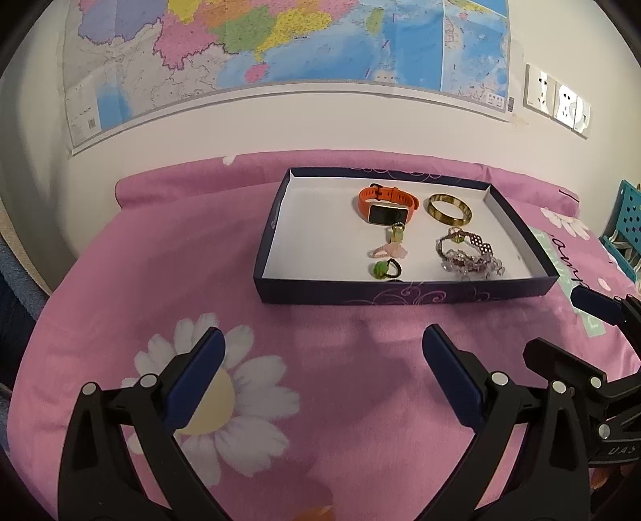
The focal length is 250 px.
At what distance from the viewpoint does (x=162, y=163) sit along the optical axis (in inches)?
14.18

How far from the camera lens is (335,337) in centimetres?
17.2

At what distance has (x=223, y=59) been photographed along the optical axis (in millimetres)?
255

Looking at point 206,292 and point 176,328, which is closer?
point 176,328

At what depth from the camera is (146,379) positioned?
2.41 inches

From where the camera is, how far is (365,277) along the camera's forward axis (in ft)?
0.693

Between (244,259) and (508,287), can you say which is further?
(244,259)

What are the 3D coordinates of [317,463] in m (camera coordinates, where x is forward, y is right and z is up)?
(0.104, -0.003, -0.117)

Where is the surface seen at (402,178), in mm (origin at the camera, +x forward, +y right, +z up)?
(303, 105, 106)

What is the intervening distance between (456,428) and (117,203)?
0.619 m

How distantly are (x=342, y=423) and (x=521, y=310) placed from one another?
7.54 inches

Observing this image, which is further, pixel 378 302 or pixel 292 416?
pixel 378 302

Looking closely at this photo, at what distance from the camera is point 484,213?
0.288 metres

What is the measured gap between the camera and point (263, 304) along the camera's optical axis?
0.634 feet

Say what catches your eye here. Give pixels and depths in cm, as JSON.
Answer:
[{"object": "tray", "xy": [404, 294], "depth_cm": 17.9}]

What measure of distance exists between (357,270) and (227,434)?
168 mm

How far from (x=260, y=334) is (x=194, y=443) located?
96 mm

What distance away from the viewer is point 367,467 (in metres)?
0.101
